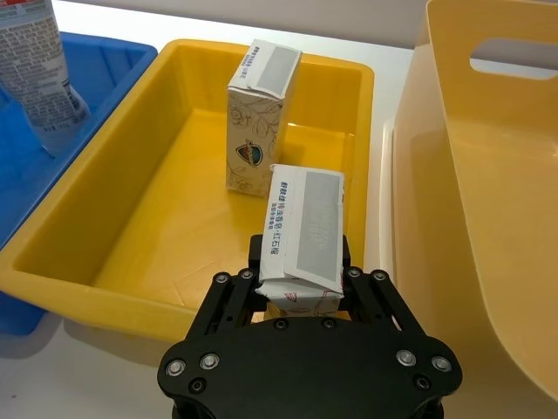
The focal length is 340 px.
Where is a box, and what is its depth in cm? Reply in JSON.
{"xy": [260, 85], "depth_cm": 19.6}
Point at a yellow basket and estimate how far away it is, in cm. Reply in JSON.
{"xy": [125, 244], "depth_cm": 24.3}
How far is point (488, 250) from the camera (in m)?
0.257
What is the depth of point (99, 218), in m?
0.221
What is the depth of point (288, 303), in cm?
14.7
